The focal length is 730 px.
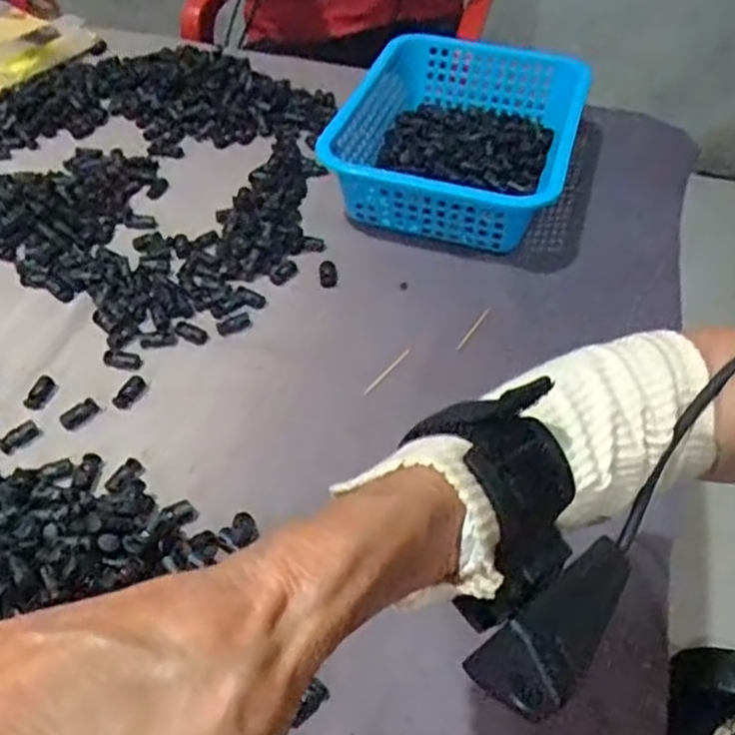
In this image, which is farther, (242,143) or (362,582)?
(242,143)

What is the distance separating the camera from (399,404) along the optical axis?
0.57 metres

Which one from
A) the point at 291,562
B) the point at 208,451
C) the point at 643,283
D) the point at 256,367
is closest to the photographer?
the point at 291,562

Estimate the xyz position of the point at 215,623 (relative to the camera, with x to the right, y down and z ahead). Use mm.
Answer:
(-35, 58, 166)

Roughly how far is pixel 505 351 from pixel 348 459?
6.94 inches

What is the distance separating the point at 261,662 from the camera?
0.539 feet

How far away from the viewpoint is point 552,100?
0.80 meters

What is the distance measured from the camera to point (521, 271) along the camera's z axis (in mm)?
682

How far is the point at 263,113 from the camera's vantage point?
0.83 metres

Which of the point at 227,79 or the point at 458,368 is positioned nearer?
the point at 458,368

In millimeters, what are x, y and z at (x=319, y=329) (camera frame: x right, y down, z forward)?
(-41, -33, 619)

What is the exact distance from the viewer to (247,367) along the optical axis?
588 millimetres

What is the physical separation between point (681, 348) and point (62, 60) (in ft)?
2.87

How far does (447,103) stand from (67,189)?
0.44m

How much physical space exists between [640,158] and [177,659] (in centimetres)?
99.3

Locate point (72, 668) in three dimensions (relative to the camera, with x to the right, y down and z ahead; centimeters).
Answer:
(-6.1, 6.2, 15.0)

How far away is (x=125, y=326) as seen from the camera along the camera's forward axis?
0.60 meters

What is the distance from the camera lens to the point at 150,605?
0.549ft

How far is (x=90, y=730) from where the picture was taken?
0.14m

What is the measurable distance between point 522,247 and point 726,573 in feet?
1.91

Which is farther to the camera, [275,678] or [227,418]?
[227,418]

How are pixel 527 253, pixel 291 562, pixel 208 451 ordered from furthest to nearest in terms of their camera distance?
1. pixel 527 253
2. pixel 208 451
3. pixel 291 562

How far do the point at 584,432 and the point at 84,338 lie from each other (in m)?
0.45
